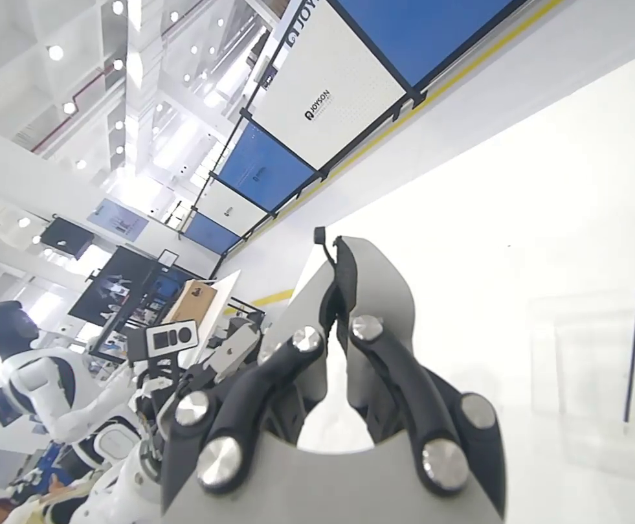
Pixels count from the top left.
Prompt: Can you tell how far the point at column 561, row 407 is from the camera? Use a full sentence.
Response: The distance from the camera to the point at column 561, row 407 comes out to 214 millimeters.

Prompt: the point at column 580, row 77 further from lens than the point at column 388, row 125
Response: no

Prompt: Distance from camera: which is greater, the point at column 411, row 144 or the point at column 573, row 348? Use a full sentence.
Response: When the point at column 411, row 144 and the point at column 573, row 348 are compared by camera distance, the farther is the point at column 411, row 144.

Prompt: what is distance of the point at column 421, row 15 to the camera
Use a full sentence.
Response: Seen from the camera, the point at column 421, row 15 lies at a depth of 1875 millimeters.

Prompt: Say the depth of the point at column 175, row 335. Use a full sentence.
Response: From the look of it, the point at column 175, row 335 is 344 millimeters from the camera.

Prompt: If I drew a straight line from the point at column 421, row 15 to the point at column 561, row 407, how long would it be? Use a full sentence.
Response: As the crow flies, the point at column 421, row 15 to the point at column 561, row 407 is 2452 millimeters.

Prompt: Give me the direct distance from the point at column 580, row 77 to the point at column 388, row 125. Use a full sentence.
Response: From the point at column 580, row 77 to the point at column 388, row 125 it is 1491 millimeters.

